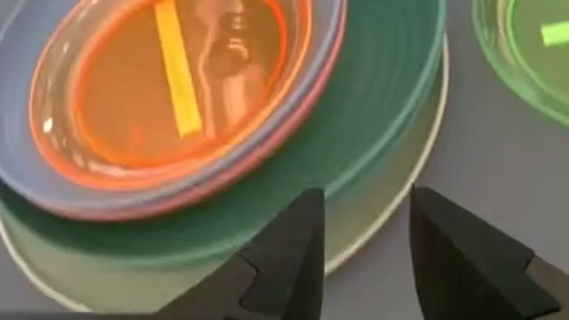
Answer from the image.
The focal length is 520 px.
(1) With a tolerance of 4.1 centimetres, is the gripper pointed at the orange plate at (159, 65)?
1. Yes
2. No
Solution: 2.
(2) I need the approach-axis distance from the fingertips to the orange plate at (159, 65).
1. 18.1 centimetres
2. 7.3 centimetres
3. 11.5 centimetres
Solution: 1.
